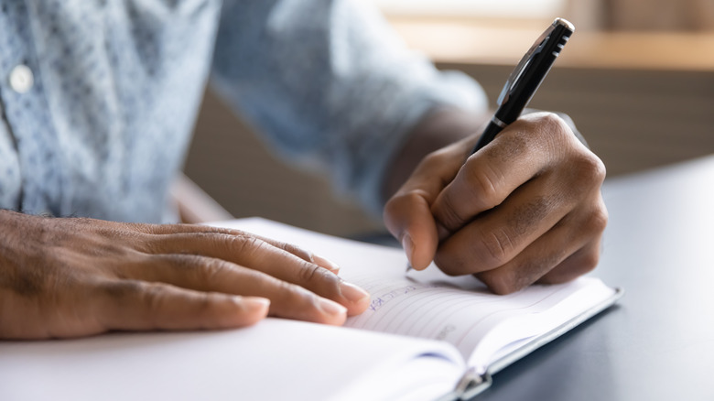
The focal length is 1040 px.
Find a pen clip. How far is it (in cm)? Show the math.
Pixel: (524, 64)
Opposite edges: (497, 102), (556, 20)
Apparent size = √((556 − 497)² + (102 − 20)²) = 101 px
Actual size ≈ 4.4 cm
Depth = focal length × actual size ÷ apparent size = 1040 × 4.4 ÷ 101 = 45.3 cm
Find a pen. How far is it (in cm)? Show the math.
Pixel: (525, 81)
Opposite edges: (406, 271), (566, 20)
Apparent size = √((566 − 406)² + (271 − 20)²) = 298 px
Actual size ≈ 12.8 cm
Depth = focal length × actual size ÷ apparent size = 1040 × 12.8 ÷ 298 = 44.7 cm
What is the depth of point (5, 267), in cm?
39.9
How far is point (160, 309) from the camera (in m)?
0.373
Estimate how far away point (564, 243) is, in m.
0.443
